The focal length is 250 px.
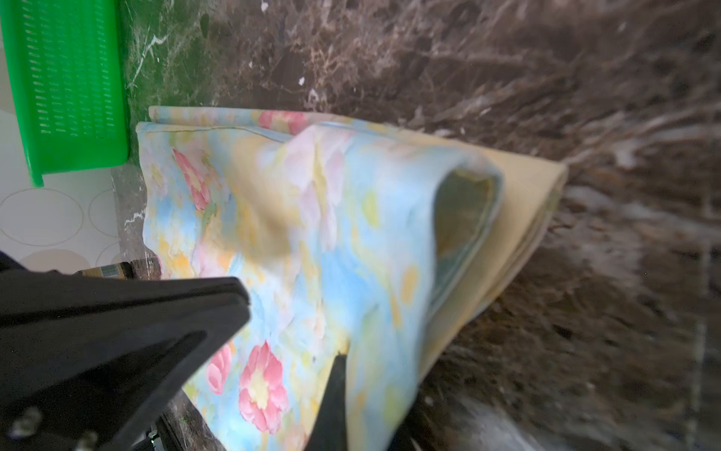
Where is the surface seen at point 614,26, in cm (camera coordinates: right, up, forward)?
(6.3, 4.6, 6.3)

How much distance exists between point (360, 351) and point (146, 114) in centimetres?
39.4

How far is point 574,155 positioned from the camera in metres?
0.070

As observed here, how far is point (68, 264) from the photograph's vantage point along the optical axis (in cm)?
51.8

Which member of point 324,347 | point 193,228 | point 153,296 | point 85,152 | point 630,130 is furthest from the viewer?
point 85,152

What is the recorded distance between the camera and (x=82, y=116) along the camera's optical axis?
336 millimetres

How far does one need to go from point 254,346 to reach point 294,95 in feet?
0.469

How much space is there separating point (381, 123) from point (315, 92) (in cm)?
4.6

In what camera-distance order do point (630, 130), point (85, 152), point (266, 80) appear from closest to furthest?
point (630, 130) < point (266, 80) < point (85, 152)

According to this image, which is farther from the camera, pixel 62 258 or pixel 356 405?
pixel 62 258

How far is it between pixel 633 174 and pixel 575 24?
0.040 m

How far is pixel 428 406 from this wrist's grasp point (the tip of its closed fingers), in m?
0.038

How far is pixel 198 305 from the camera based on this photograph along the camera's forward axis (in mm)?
94

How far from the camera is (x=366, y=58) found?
0.108 m

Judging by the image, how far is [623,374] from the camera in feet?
0.223

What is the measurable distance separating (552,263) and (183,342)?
13.5 cm

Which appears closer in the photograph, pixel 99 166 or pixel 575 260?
pixel 575 260

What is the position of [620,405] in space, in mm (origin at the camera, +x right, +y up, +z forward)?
(71, -47, 69)

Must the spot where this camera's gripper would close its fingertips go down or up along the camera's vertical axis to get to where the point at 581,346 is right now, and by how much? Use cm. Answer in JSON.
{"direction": "up", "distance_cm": 1.7}

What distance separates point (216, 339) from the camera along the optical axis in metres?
0.102

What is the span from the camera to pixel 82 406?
88 millimetres

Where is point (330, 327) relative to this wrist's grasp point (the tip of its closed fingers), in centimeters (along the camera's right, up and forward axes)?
(-1.2, 0.7, 1.8)

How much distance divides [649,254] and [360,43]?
0.388 feet

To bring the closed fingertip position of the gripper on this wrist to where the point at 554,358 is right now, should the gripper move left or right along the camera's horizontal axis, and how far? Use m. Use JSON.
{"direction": "right", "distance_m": 0.060}

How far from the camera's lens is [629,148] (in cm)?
6.3

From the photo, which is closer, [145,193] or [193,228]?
[193,228]

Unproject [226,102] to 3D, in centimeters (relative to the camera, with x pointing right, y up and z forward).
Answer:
(-10.0, 8.5, 18.8)
